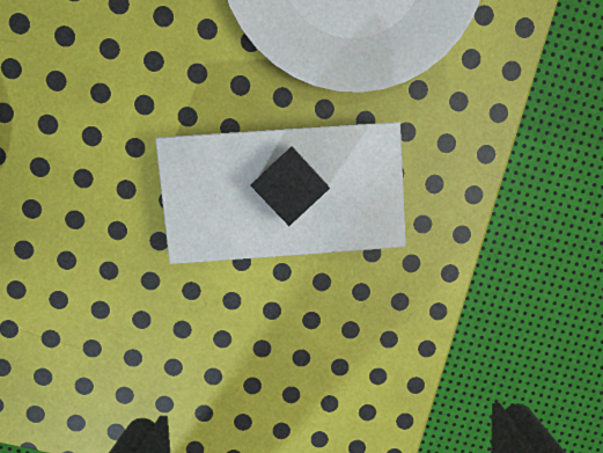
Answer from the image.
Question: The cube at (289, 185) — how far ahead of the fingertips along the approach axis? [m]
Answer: 0.222 m

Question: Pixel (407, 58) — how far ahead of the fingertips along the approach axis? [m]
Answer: 0.287 m

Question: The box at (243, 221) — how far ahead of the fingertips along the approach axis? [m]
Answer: 0.254 m

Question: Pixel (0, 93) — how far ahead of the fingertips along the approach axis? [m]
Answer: 0.298 m

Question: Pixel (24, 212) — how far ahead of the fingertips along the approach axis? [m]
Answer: 0.299 m

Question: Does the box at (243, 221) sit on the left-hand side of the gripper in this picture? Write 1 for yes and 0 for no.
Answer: 1

